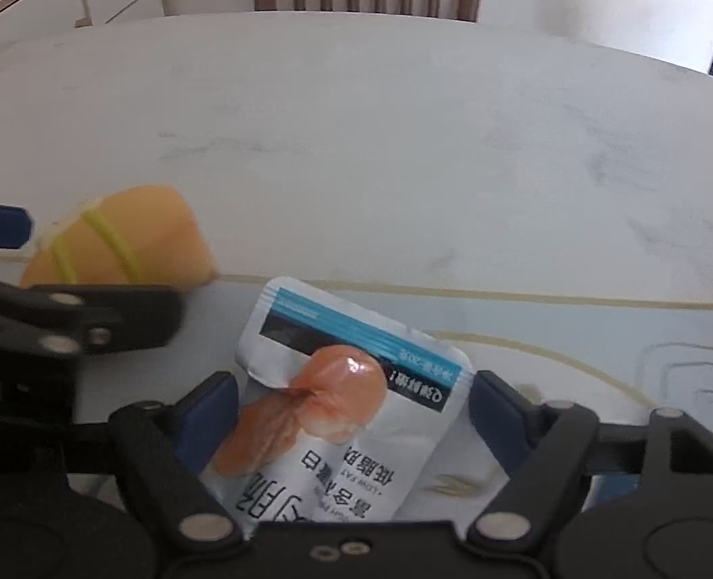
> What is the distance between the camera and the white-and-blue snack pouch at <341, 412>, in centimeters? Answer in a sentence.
The depth at the white-and-blue snack pouch at <341, 412> is 11.8 cm.
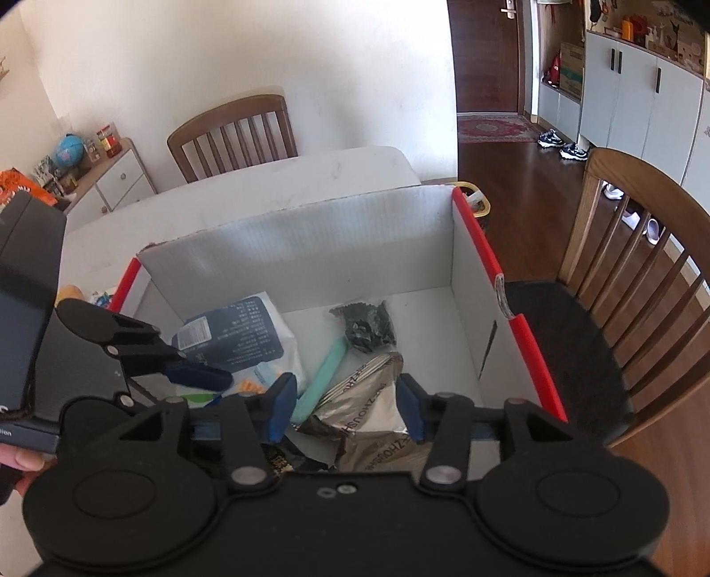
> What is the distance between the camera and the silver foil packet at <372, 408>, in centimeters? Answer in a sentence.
The depth at the silver foil packet at <372, 408> is 19.4 cm.
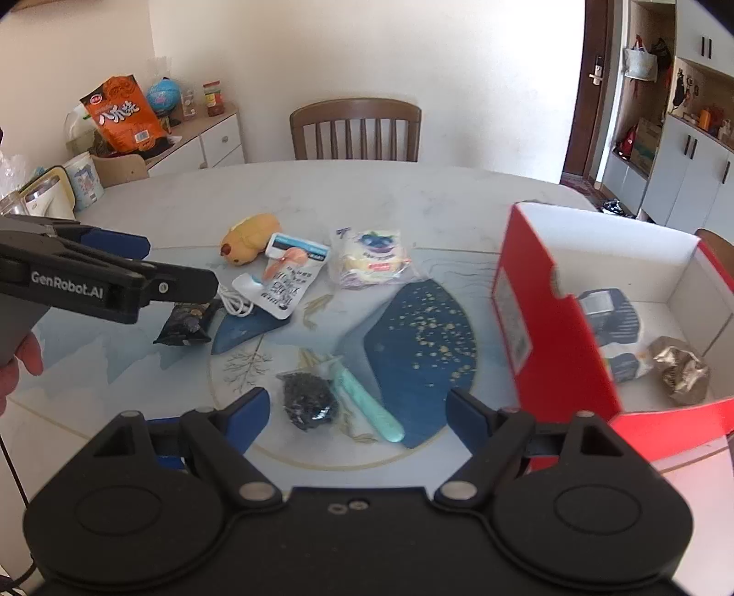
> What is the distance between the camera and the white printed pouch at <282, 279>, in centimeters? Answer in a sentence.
The depth at the white printed pouch at <282, 279> is 34.3 cm.
